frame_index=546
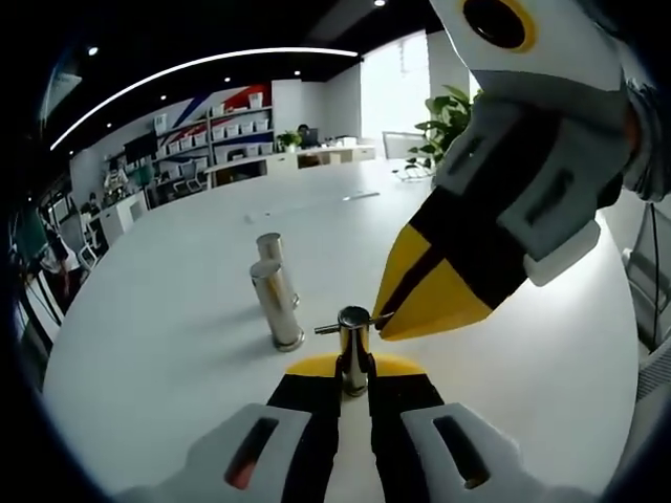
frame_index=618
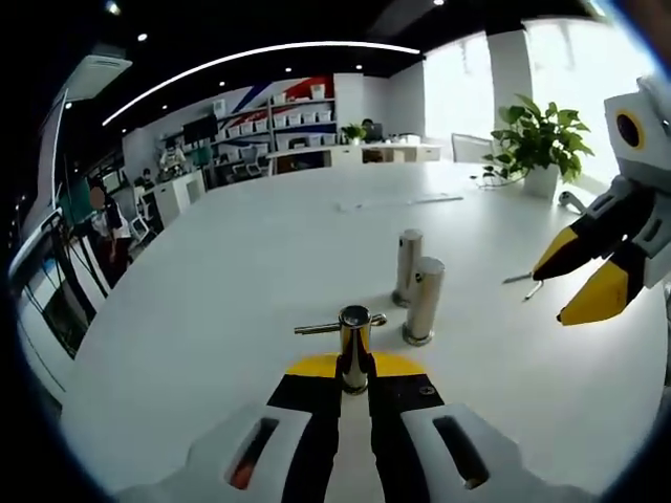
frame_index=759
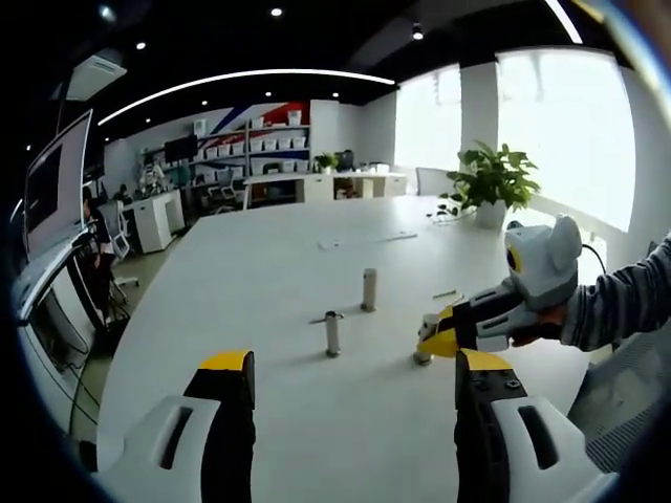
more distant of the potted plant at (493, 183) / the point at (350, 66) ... the point at (350, 66)
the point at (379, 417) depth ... 18 cm
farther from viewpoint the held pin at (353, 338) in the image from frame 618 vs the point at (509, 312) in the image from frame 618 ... the point at (509, 312) in the image from frame 618
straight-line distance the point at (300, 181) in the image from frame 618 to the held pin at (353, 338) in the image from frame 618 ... 69 cm
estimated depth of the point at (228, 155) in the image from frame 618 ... 423 cm
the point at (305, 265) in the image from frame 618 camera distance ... 25 cm
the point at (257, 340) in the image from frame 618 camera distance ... 16 cm
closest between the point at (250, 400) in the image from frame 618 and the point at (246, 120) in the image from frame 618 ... the point at (250, 400) in the image from frame 618
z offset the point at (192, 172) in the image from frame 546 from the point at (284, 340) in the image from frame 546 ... 356 cm
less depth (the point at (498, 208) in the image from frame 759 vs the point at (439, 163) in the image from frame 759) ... the point at (498, 208) in the image from frame 759
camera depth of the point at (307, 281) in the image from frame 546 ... 22 cm
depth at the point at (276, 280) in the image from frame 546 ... 12 cm
